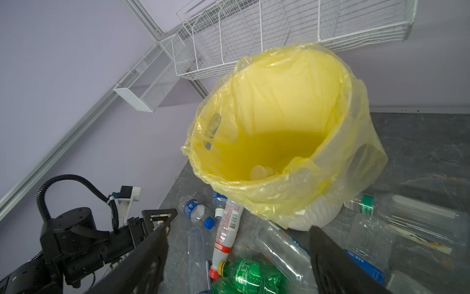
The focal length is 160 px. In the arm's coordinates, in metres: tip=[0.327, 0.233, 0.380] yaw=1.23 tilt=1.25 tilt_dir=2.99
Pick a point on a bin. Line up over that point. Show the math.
Bin: pixel (318, 213)
Where the gripper would land: (325, 281)
Error right in the image ≈ 0.032 m, after correcting for the viewing angle (in raw pixels, the point is left of the landing spot)
Error up in the image ≈ 0.084 m
Image right, in the arm's axes = (cos(yaw), sin(yaw)) = (cos(1.23), sin(1.23)) = (0.334, 0.942)
Image up, in the arm's axes = (-sin(yaw), cos(yaw)) = (-0.942, 0.334)
Move = error right · image right + error up · image up = 0.032 · (0.334, 0.942) + 0.084 · (-0.942, 0.334) = (-0.068, 0.058) m
New position = tip + move = (0.327, 0.233) + (-0.068, 0.058) = (0.259, 0.291) m
Distance to move = √((-0.068)² + 0.058²) = 0.089 m
Already lined up (within 0.02 m)? 0.089 ≥ 0.02, so no
